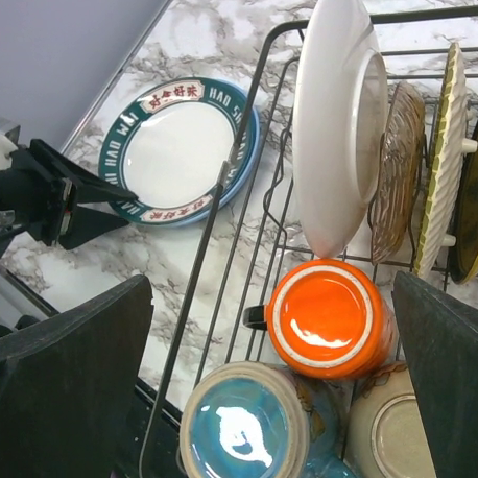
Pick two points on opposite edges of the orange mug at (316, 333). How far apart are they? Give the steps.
Real size: about 7.9 cm
Opposite edges: (287, 363), (369, 280)
Size in pixels = sqrt((369 - 287)^2 + (363 - 280)^2) = 117 px
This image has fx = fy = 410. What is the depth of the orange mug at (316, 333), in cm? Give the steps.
Distance = focal length * real size / size in pixels = 410 * 7.9 / 117 = 27.7 cm
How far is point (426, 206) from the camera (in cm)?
22.9
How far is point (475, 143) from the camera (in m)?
0.247
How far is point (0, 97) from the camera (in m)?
0.560
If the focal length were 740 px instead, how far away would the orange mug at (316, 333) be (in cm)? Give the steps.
Distance = focal length * real size / size in pixels = 740 * 7.9 / 117 = 50.0 cm
